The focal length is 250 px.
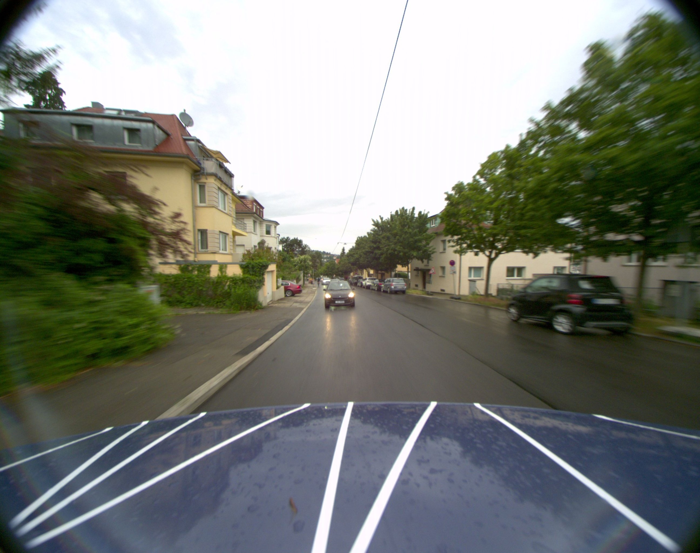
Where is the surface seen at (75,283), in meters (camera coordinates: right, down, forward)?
(-5.69, 0.08, 5.06)

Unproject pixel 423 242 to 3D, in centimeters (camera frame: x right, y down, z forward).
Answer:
(745, -376, 2540)

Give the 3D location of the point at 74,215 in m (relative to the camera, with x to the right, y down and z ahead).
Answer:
(-4.83, -1.11, 4.30)

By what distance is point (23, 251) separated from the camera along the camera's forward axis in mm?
4321

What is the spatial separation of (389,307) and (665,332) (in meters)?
9.23

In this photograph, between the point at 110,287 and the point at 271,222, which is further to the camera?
the point at 271,222

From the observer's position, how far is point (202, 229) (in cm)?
1601

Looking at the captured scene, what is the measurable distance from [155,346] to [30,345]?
1565 millimetres

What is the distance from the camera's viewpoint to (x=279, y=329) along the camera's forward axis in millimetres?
8111

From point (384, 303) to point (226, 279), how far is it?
9.14m

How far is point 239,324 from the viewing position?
9.20m

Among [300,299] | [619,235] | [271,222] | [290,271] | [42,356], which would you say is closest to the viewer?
[42,356]

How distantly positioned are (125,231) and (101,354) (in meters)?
2.74

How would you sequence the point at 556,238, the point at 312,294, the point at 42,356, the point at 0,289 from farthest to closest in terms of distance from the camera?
1. the point at 312,294
2. the point at 556,238
3. the point at 0,289
4. the point at 42,356

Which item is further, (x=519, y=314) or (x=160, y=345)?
(x=519, y=314)

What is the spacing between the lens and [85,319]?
13.0ft

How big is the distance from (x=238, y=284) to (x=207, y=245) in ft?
17.9

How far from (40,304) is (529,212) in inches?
525

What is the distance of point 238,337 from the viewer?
6992mm

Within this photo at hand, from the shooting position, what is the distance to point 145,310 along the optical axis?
4811 millimetres

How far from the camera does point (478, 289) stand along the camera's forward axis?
82.3ft

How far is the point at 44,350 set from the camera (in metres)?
3.58

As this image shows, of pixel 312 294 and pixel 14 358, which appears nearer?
pixel 14 358
